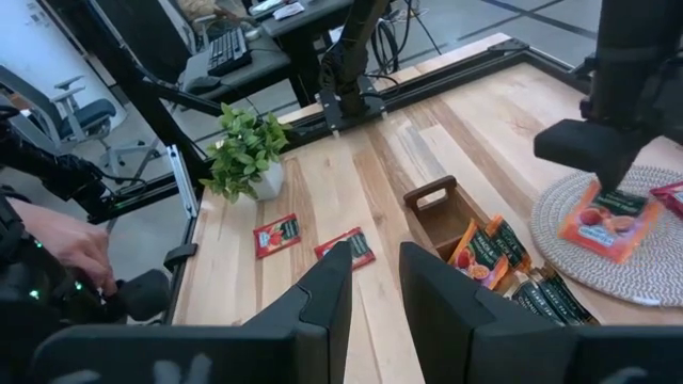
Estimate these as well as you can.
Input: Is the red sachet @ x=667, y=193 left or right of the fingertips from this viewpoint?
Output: right
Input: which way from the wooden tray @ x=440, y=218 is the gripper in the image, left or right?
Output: left
